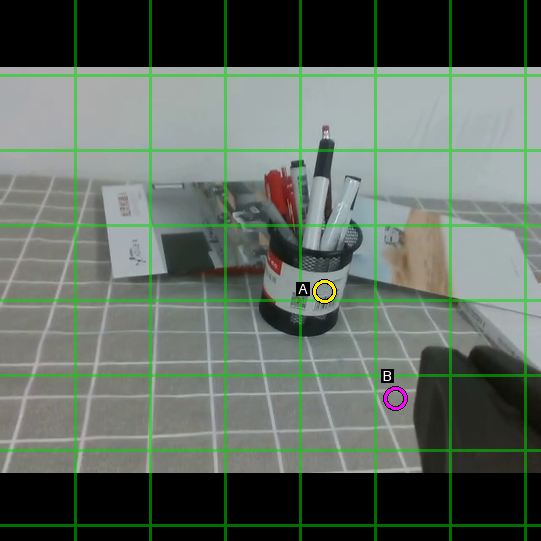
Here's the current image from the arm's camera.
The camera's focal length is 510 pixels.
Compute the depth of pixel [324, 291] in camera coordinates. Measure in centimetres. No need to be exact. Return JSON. {"result_cm": 48}
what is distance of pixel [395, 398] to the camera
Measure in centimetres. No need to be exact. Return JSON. {"result_cm": 45}
